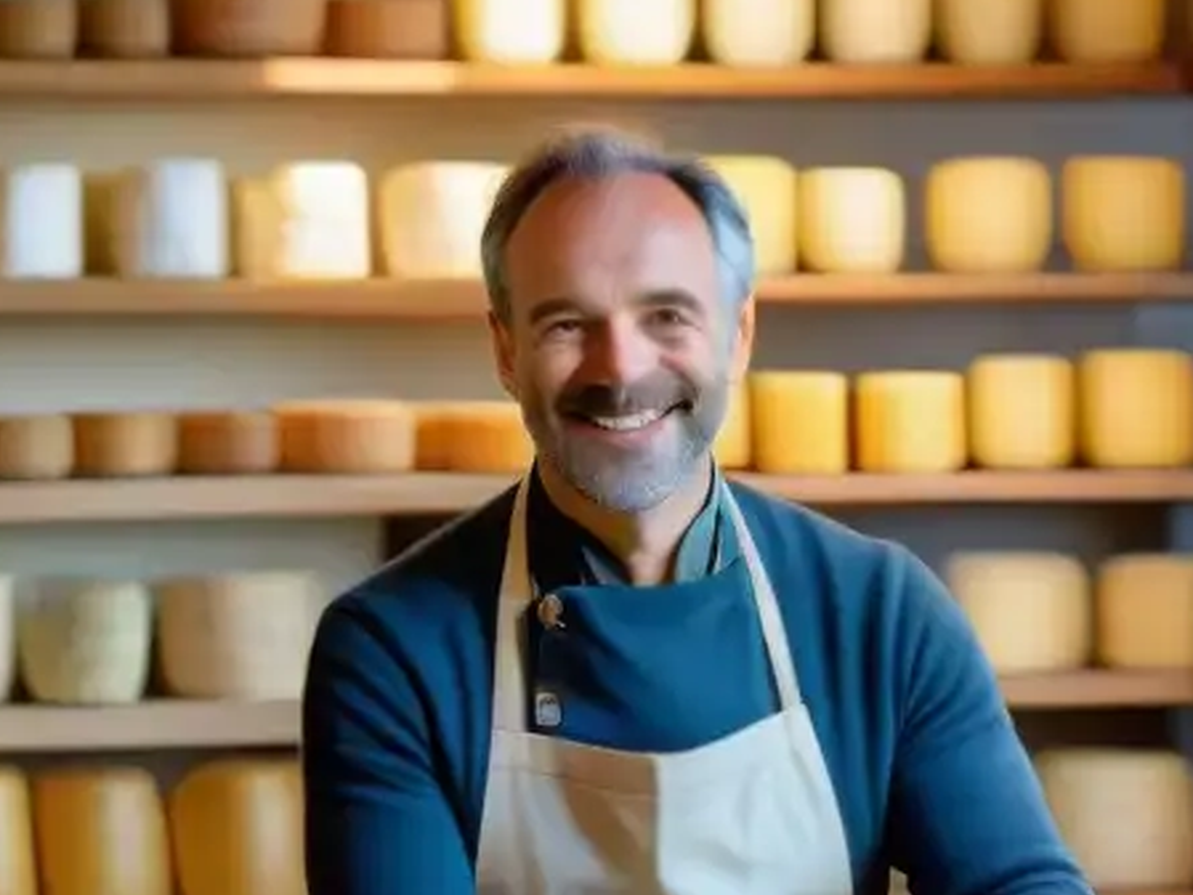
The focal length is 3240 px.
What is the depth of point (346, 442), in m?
4.51
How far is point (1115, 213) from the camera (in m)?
4.66
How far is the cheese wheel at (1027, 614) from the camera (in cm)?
470.7
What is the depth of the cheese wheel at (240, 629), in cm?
451.2
